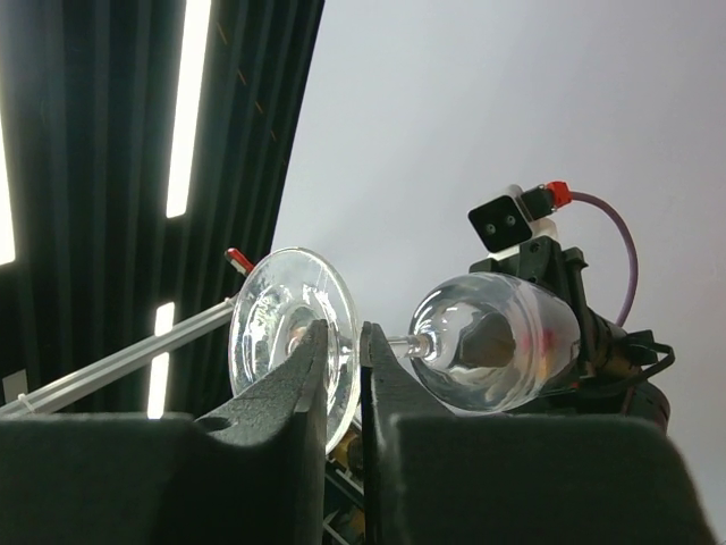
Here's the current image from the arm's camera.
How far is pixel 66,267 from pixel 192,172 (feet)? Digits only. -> 2.2
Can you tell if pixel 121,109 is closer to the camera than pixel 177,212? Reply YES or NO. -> YES.
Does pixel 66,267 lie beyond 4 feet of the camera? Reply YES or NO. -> YES.
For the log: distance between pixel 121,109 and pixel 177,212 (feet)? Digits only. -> 2.0
